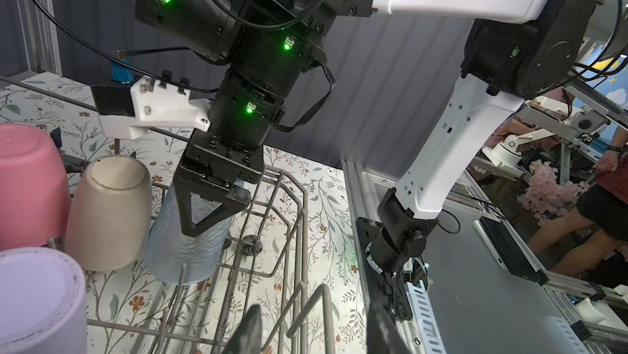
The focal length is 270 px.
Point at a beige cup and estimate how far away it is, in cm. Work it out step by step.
Position in the image: (109, 217)
Edge pixels: (100, 271), (120, 155)
Span in pixels = √((120 − 100)² + (271 − 155)²) = 118 px
Physical span ≈ 12.2 cm
Depth = focal length × physical span / span in pixels = 270 × 12.2 / 118 = 27.9 cm
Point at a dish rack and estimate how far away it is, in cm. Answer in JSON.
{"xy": [170, 338], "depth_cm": 30.6}
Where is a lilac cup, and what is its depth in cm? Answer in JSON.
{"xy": [7, 312], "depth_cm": 14.6}
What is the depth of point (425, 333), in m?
0.435
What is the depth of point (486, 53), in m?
0.311
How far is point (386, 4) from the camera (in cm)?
21.5
